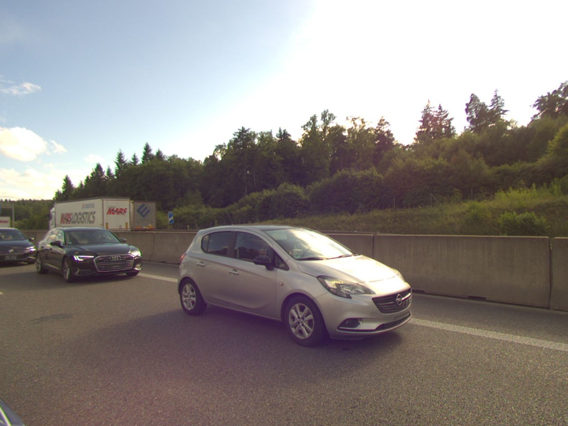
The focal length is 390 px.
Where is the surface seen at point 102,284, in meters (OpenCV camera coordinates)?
(-4.73, 1.82, 10.35)

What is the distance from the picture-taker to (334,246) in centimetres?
606

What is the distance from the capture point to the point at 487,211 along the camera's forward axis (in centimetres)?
2724

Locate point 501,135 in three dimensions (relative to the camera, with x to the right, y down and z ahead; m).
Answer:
(32.10, -11.15, 55.35)

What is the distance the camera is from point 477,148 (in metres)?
54.1

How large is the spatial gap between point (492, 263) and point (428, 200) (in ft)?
109

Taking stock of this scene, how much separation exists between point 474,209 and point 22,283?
93.0ft

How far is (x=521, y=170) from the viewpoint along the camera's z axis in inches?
1351

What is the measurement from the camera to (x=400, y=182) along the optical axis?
40.6 m

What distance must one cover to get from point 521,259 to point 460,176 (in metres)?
35.0

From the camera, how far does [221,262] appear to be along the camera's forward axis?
5.69m

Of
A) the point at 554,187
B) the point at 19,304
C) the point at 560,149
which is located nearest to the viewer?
the point at 19,304

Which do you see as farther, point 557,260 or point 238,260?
point 557,260

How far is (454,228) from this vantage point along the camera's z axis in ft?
90.9

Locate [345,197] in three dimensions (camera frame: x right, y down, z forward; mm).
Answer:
(7114, -1783, 43988)

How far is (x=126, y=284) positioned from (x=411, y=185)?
35.5m

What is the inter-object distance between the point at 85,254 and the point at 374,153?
63.5 metres

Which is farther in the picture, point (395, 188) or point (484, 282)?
point (395, 188)

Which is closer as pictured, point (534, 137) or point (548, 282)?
point (548, 282)

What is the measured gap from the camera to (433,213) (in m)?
30.8

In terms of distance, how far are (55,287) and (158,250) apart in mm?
5712

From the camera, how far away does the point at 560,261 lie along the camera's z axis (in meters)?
6.13

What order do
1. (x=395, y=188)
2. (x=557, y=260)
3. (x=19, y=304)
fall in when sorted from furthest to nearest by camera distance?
1. (x=395, y=188)
2. (x=19, y=304)
3. (x=557, y=260)
